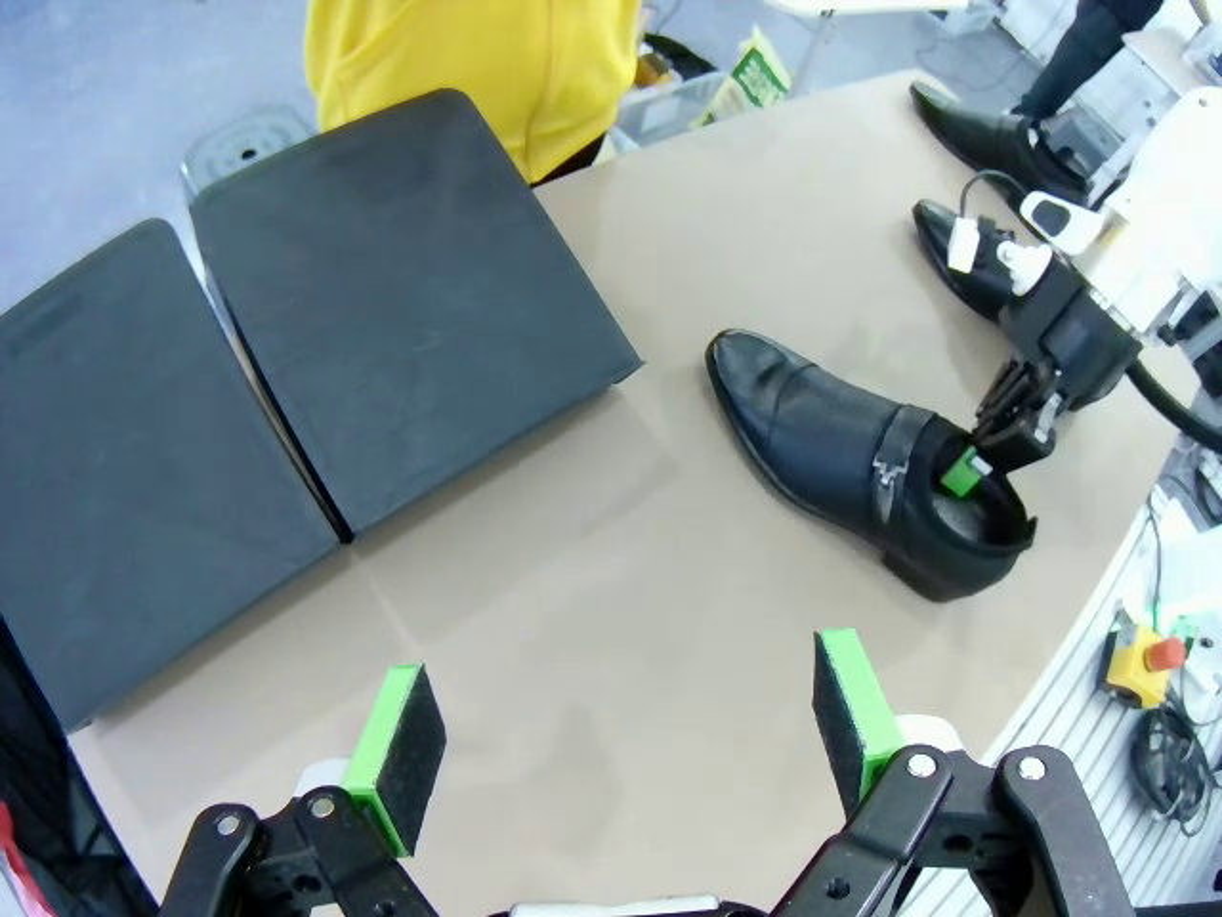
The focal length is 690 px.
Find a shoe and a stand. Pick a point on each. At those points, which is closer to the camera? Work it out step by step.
Shoe: pixel (862, 459), depth ≈ 44.9 cm
Stand: pixel (400, 287), depth ≈ 40.4 cm
Depths: 40.4 < 44.9
Closer: stand
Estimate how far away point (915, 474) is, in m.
0.431
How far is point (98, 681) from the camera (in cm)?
30.0
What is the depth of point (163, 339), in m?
0.346
